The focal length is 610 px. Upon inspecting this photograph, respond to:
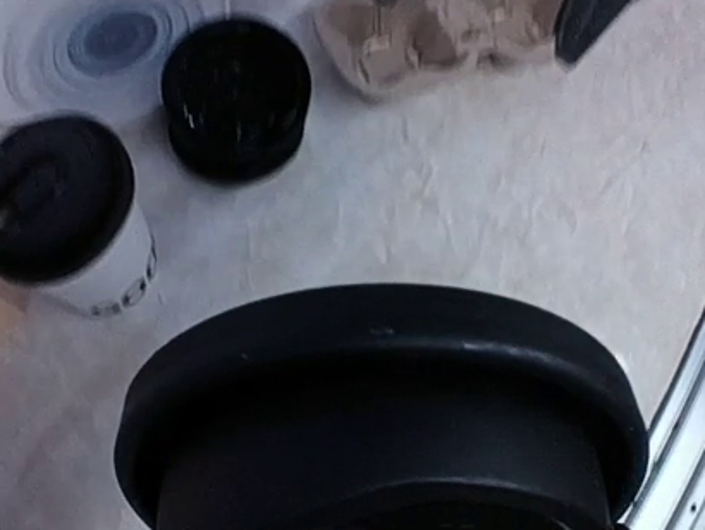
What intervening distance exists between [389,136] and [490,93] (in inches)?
3.49

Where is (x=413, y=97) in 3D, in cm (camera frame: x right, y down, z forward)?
(4.4, -12.1, 42.7)

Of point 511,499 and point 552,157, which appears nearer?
point 511,499

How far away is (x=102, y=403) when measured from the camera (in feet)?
1.111

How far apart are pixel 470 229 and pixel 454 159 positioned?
54mm

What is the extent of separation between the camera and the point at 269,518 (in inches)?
2.53

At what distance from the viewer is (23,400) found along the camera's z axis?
335 mm

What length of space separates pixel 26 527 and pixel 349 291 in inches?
13.59

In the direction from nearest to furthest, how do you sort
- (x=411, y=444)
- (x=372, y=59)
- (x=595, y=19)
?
(x=411, y=444)
(x=595, y=19)
(x=372, y=59)

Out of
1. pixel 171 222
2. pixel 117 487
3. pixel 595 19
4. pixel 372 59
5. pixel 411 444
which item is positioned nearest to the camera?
pixel 411 444

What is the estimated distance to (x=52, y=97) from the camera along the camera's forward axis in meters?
0.401

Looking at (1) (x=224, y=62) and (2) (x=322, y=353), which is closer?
(2) (x=322, y=353)

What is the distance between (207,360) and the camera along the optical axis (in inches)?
2.79

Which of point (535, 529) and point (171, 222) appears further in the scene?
point (171, 222)

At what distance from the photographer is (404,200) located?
39.6 centimetres

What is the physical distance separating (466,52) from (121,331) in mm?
294

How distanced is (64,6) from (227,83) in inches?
8.26

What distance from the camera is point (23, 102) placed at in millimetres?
391

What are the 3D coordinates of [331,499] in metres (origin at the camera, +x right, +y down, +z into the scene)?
(-0.002, 0.025, 0.063)

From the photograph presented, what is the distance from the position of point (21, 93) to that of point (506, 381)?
44.4cm

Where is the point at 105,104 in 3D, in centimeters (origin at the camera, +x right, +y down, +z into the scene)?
(-17.7, -11.4, 40.0)

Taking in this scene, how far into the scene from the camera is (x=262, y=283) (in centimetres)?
37.1

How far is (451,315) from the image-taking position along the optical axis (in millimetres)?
68
